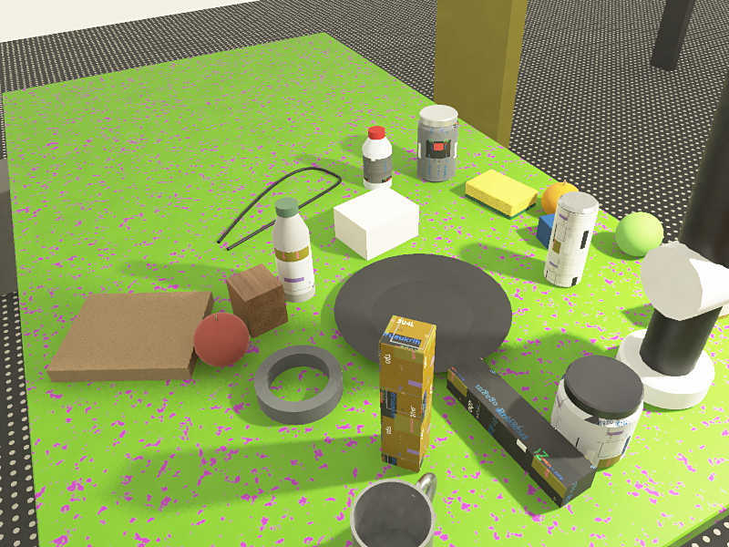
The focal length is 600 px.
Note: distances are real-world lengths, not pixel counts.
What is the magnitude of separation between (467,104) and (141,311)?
1854mm

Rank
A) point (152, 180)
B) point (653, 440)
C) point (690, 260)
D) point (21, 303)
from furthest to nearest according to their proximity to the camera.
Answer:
point (152, 180), point (21, 303), point (653, 440), point (690, 260)

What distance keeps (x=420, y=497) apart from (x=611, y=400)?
21.4cm

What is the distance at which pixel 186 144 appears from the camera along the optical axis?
4.164 feet

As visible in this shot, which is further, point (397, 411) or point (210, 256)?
point (210, 256)

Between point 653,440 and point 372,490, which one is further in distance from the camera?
point 653,440

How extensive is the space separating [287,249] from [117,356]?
255mm

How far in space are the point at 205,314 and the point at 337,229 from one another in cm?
26.2

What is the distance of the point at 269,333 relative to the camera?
2.666ft

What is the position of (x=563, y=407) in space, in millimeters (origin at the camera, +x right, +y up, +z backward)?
(205, -138, -614)

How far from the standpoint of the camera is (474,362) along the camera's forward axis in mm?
711

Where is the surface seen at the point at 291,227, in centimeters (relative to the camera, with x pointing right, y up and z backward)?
(-9.7, 6.1, -78.8)

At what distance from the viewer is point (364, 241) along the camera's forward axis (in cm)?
91.1

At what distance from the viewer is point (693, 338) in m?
0.65

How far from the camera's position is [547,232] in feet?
3.04

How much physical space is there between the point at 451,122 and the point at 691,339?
21.82 inches

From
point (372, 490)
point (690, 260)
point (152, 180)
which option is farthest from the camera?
point (152, 180)

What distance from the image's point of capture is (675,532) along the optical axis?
57.8 centimetres

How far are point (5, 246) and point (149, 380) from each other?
1491 millimetres

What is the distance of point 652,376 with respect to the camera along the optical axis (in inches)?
27.01

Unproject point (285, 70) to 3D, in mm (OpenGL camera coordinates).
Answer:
(-210, 541, -1593)

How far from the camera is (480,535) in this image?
22.92 inches

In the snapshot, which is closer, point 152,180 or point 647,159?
point 152,180
